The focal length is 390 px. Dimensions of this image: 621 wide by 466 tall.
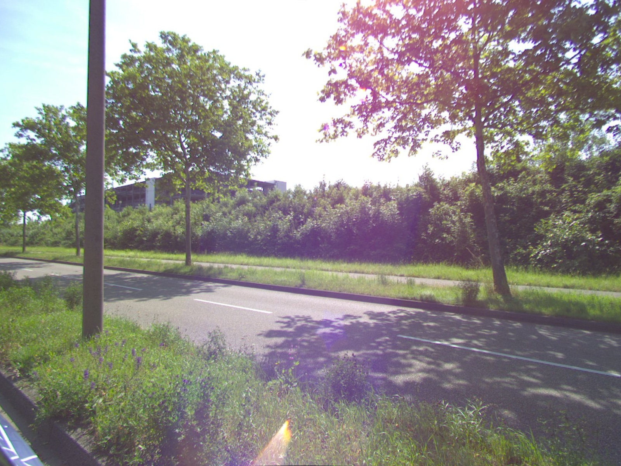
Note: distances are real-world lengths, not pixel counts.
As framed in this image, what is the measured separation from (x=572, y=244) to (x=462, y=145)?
829cm

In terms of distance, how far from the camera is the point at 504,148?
1262 cm

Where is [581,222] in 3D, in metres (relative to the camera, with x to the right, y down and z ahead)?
(13.03, -0.48, 18.84)

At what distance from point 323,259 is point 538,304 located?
18157 mm

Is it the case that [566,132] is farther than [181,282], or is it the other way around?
[181,282]

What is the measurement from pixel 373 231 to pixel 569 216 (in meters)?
10.7

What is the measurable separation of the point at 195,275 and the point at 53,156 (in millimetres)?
17927

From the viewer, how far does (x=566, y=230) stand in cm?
1803

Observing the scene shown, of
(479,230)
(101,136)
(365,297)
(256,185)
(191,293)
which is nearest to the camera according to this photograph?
(101,136)

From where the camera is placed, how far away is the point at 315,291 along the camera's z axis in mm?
11552

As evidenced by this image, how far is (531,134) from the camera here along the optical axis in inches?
476

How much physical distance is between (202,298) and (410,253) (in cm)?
1529

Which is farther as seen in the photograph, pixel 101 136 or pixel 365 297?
pixel 365 297

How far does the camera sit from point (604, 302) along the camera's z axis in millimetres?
8511

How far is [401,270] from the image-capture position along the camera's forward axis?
17616 mm

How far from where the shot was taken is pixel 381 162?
12.8 meters

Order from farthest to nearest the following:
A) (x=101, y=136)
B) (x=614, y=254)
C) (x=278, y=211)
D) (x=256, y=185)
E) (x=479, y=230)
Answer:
(x=256, y=185) → (x=278, y=211) → (x=479, y=230) → (x=614, y=254) → (x=101, y=136)

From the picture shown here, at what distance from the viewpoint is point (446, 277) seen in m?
16.3

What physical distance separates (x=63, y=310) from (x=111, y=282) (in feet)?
27.8

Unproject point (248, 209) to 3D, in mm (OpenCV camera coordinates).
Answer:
(-6065, -2283, 37956)

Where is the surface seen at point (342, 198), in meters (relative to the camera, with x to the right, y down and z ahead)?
(2.56, -2.73, 31.60)

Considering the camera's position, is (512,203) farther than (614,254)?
Yes

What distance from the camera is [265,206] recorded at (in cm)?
3878
